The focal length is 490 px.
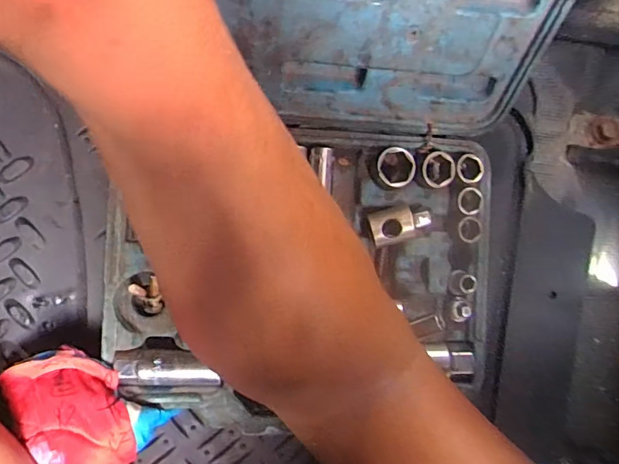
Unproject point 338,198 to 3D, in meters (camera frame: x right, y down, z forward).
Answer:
(0.019, -0.022, 0.326)

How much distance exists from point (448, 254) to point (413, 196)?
1.82 inches

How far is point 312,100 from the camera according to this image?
11.73 inches

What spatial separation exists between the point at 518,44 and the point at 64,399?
1.093ft

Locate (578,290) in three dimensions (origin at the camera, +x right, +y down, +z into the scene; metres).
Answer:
(0.196, 0.043, 0.355)

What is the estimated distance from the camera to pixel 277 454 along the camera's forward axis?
33.5 cm

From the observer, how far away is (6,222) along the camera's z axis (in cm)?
31.0

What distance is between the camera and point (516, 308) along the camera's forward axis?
1.148 feet

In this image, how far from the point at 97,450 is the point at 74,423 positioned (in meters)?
0.020

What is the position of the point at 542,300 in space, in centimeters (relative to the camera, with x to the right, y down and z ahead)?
(16.7, 4.9, 34.9)

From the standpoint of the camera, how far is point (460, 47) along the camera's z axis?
0.279 meters

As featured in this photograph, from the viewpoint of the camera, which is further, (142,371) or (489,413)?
(489,413)

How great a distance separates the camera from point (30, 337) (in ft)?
1.039

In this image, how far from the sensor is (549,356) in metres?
0.361

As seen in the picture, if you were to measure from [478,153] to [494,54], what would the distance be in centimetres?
6.4

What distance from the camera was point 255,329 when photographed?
0.589 feet

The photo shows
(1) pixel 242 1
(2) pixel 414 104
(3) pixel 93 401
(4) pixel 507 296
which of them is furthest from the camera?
(4) pixel 507 296

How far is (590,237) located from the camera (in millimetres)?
347

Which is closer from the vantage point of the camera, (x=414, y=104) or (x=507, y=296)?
(x=414, y=104)

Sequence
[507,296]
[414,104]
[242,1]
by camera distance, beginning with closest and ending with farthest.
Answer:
[242,1]
[414,104]
[507,296]

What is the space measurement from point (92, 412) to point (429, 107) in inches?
10.75

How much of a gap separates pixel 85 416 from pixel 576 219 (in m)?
0.339

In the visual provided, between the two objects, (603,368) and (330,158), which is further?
(603,368)
